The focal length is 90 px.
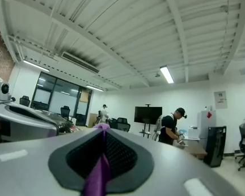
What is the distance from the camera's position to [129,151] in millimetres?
71

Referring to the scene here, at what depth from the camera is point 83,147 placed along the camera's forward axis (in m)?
0.07

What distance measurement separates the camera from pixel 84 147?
0.241ft

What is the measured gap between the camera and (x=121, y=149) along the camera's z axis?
0.08 metres

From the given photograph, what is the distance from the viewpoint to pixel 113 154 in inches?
3.68

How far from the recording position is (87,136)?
0.286ft

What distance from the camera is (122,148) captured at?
8.0 centimetres

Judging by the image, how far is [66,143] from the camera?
63 mm

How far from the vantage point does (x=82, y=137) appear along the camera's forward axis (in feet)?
0.26
